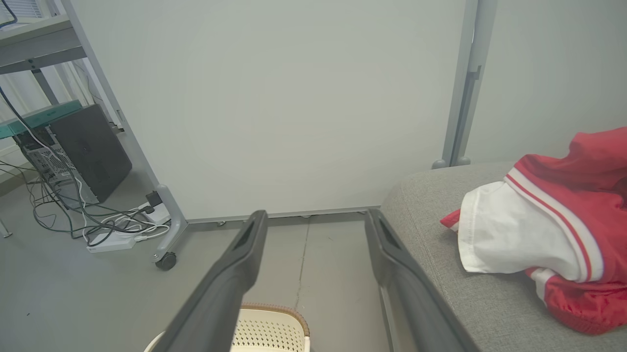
If I'm looking through this camera, how far away is the point at 485,229 (mm)? A rough figure will do.
Answer: 273
Now determine: the point at 188,85 or the point at 130,183, which is farther from the camera?
Answer: point at 130,183
The point at 567,117 — depth (mm)? A rough figure will do.
Answer: 666
